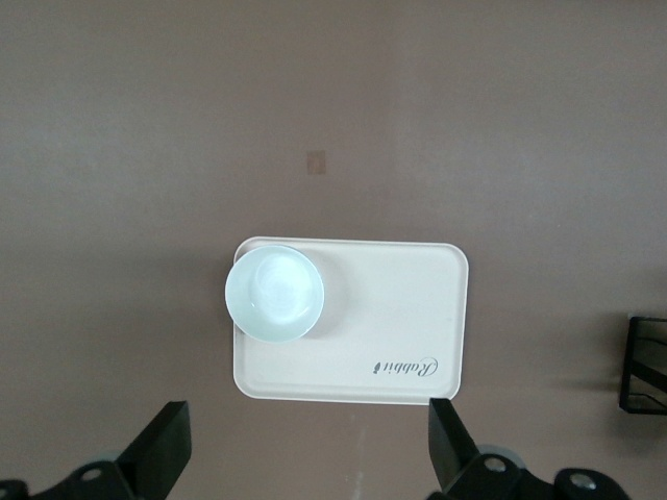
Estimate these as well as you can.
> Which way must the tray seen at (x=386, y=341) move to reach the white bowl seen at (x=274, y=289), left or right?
left
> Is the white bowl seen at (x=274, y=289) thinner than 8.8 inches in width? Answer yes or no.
yes
